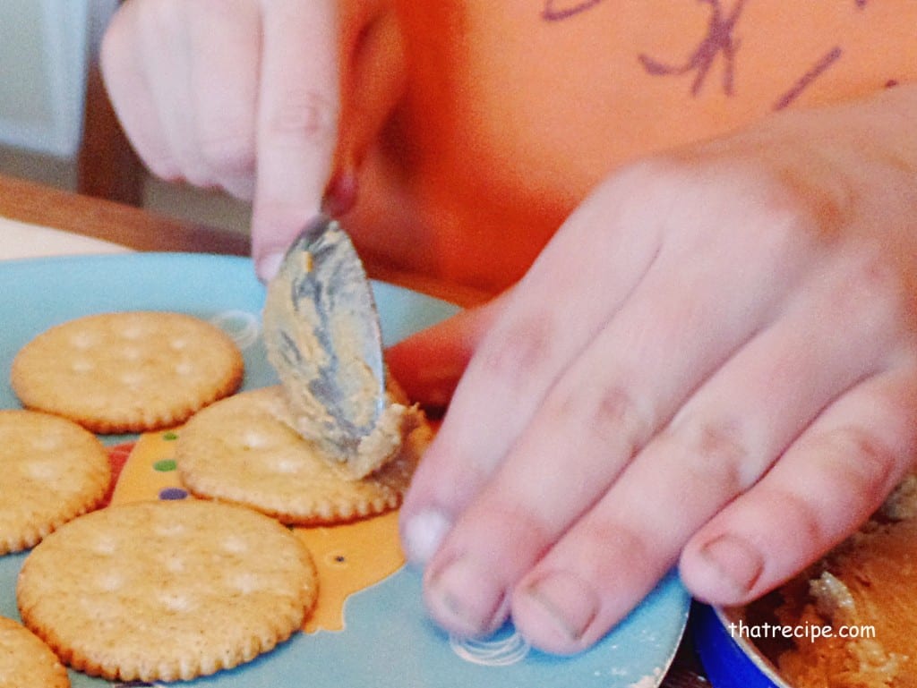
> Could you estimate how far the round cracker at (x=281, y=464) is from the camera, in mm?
294 mm
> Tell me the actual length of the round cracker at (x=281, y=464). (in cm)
4.5 cm
